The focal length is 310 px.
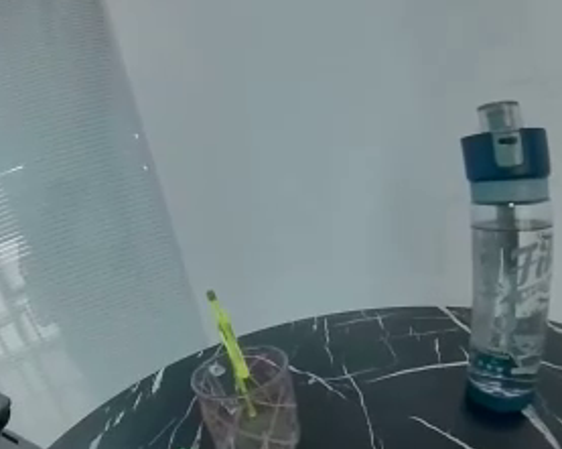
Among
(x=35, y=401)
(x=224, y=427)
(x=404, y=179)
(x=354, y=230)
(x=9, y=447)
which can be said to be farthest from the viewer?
(x=35, y=401)

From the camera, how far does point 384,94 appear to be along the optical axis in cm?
65.7

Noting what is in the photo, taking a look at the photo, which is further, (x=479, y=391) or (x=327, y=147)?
(x=327, y=147)

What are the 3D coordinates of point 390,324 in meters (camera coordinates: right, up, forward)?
(0.183, -0.151, 0.480)

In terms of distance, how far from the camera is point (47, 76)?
1.066 meters

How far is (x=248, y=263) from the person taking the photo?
1.051 m

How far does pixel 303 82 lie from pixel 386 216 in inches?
14.57

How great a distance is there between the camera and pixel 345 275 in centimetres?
80.4

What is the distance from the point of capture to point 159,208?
1.272 m

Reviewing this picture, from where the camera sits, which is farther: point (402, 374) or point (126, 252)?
point (126, 252)

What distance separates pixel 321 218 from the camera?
32.43 inches

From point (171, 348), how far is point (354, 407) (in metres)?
1.177

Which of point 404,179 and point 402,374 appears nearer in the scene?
point 402,374

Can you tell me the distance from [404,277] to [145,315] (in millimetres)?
1037

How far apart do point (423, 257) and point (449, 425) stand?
46.1 cm

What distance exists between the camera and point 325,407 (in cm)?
29.4

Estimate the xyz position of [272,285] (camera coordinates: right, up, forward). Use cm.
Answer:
(-2.4, -19.5, 99.6)

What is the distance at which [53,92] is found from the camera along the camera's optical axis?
3.530ft

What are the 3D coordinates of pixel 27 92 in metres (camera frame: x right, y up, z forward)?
(-0.952, 0.618, 1.018)

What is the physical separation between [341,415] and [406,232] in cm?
48.6

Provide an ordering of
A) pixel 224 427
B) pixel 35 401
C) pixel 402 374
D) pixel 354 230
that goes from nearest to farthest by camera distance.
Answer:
1. pixel 224 427
2. pixel 402 374
3. pixel 354 230
4. pixel 35 401

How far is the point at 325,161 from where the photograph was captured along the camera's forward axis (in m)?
0.784

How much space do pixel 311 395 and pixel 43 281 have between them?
3.845 feet
